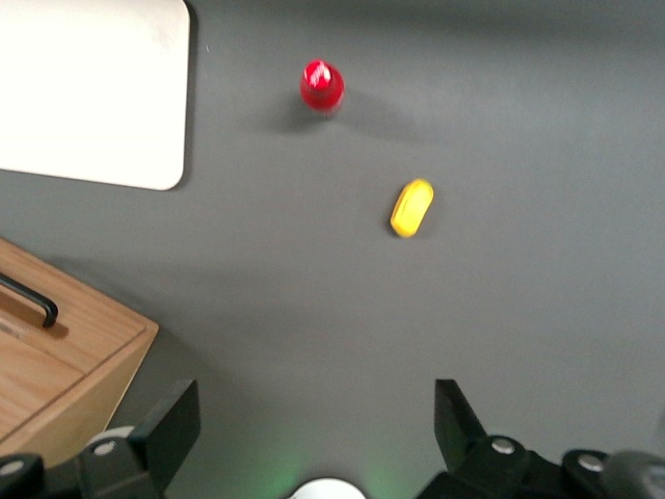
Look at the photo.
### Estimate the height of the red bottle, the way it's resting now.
Approx. 7.2 in.

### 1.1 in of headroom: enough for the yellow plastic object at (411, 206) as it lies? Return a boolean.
False

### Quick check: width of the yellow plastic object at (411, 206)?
Approx. 1.6 in.

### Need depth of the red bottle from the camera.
Approx. 15.2 in.

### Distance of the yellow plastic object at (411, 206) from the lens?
Approx. 21.5 in.

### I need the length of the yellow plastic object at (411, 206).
Approx. 3.2 in.

